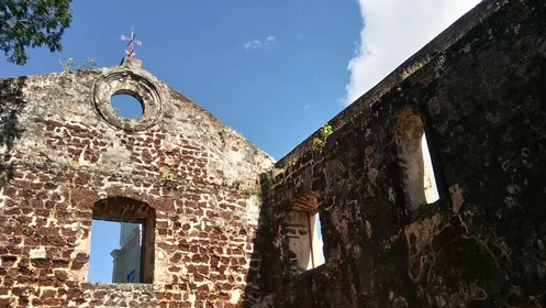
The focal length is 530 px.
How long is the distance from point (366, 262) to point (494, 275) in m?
2.11

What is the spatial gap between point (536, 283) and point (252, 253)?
5292 mm

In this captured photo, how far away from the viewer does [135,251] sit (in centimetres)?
2029

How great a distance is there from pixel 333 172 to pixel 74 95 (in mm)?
4614

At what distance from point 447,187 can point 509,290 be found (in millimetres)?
1397

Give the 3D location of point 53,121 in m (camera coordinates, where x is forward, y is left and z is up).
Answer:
(8.75, 3.59, 0.53)

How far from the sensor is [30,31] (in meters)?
8.78

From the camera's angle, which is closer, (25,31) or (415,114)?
(415,114)

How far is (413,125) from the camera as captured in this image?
7372 mm

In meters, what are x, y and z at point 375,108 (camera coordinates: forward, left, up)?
(7.77, -1.50, 0.67)

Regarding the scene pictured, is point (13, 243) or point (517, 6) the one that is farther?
point (13, 243)

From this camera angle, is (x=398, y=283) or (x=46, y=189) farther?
(x=46, y=189)

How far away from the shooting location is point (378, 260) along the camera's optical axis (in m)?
7.17

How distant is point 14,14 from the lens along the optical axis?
862 centimetres

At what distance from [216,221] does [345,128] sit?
2.85m

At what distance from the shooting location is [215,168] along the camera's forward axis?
9.88m

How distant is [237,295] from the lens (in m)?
9.04

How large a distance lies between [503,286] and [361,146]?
119 inches

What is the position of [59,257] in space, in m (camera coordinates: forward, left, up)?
(7.87, 3.12, -1.52)

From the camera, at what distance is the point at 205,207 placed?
9.41 meters

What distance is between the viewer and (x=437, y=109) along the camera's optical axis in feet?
21.9

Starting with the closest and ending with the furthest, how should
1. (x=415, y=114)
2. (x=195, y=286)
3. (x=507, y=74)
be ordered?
(x=507, y=74) → (x=415, y=114) → (x=195, y=286)

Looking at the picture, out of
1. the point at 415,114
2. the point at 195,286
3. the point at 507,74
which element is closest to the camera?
the point at 507,74
